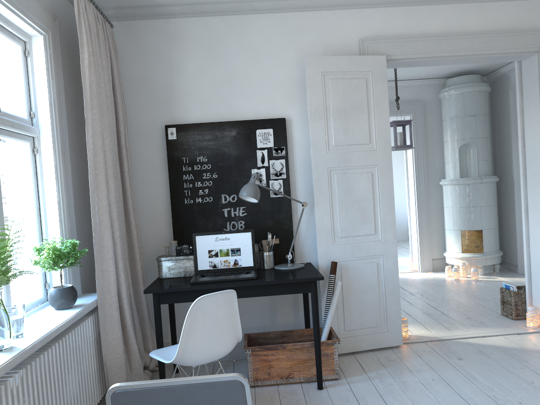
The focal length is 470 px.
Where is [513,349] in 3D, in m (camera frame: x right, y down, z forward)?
(1.87, 1.06, 3.59)

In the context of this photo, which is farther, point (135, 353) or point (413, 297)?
point (413, 297)

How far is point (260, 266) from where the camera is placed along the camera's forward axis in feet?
11.5

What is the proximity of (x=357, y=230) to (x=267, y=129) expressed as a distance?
107 centimetres

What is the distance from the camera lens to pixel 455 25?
3.79m

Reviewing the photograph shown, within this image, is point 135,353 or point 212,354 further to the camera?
point 135,353

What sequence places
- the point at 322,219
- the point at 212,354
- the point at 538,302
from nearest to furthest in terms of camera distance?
the point at 212,354
the point at 322,219
the point at 538,302

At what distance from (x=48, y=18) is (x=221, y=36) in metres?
1.32

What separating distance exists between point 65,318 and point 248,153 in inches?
73.3

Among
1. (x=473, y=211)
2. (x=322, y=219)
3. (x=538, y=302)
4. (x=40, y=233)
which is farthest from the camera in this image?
(x=473, y=211)

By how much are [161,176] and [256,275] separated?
47.5 inches

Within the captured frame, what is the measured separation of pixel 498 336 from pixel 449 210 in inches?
116

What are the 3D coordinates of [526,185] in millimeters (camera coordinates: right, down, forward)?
(2273, -224, 4151)

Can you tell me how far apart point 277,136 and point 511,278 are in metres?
4.18

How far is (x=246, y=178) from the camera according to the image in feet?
12.1

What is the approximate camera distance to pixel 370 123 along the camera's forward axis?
370 cm

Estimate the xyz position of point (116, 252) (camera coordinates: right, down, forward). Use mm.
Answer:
(-988, 266, 3015)

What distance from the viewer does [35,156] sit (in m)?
2.78

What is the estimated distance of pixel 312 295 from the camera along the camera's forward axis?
307 cm

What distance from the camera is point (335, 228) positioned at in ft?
12.0

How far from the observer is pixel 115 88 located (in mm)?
3387

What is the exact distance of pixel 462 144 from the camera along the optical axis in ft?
21.1
